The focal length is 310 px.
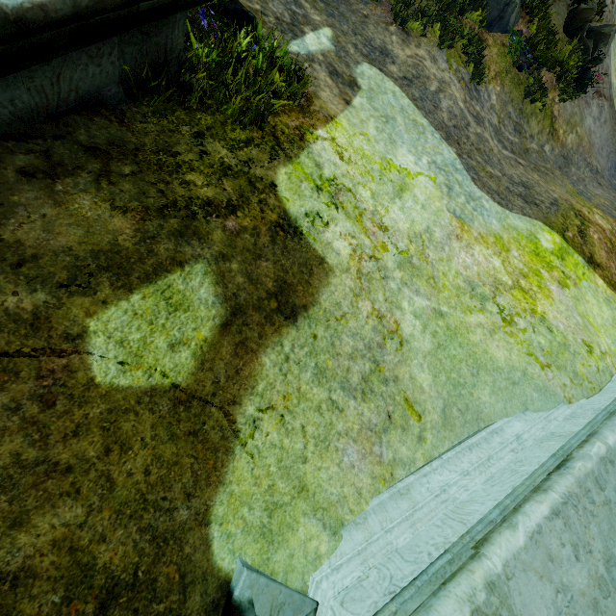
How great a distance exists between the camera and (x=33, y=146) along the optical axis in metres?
1.78

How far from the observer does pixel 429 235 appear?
417 cm

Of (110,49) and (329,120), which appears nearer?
(110,49)

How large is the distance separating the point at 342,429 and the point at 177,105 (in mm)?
3003

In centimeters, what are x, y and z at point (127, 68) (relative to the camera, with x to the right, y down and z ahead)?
(-129, -171, 220)

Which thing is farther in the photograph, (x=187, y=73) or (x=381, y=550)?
(x=187, y=73)

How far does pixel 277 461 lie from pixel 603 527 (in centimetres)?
203

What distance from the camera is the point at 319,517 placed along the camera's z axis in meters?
2.01

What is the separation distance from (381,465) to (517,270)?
419 cm

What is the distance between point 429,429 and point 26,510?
9.14 feet

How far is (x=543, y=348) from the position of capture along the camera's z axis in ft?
12.9

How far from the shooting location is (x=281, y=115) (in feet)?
11.6

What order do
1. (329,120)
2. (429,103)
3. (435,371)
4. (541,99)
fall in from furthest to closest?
(541,99)
(429,103)
(329,120)
(435,371)

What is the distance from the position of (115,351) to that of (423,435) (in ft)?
8.26

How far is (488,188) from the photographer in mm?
5984

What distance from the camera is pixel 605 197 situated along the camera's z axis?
33.9 ft

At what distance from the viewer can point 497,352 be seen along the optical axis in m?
3.63

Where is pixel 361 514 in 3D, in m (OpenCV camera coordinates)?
(0.37, 1.45, 2.16)

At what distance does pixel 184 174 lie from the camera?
7.64 feet

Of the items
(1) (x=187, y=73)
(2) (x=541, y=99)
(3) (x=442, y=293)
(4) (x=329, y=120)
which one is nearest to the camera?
(1) (x=187, y=73)

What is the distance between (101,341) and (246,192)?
1641mm

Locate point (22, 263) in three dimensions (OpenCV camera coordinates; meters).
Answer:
(-1.45, -0.23, 1.56)
